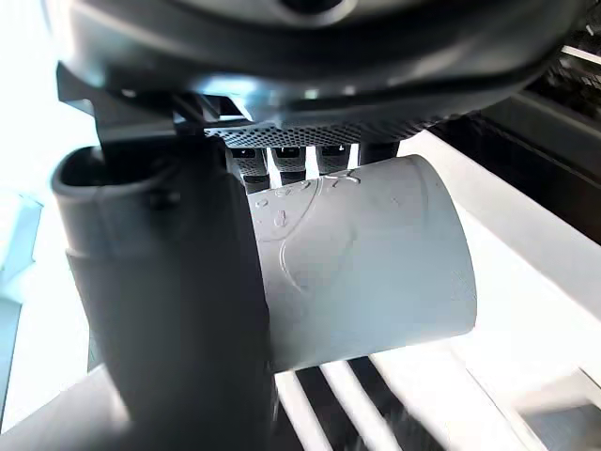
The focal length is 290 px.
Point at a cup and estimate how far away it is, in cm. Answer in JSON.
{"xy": [376, 272], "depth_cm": 8.6}
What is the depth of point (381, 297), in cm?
8.5
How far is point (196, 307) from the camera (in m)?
0.05
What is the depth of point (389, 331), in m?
0.09
